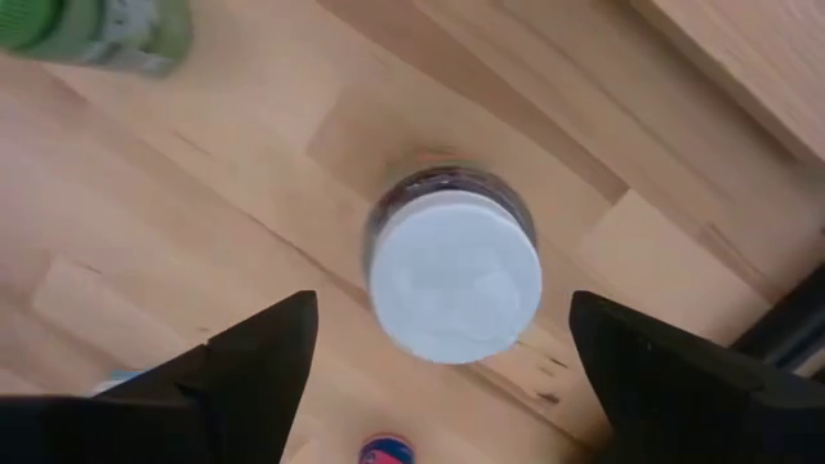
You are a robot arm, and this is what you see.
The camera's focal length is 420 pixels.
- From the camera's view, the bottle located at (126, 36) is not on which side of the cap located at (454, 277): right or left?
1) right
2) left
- 1) right
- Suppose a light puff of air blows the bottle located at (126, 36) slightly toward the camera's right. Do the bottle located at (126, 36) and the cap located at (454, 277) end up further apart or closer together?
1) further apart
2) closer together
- 2) closer together
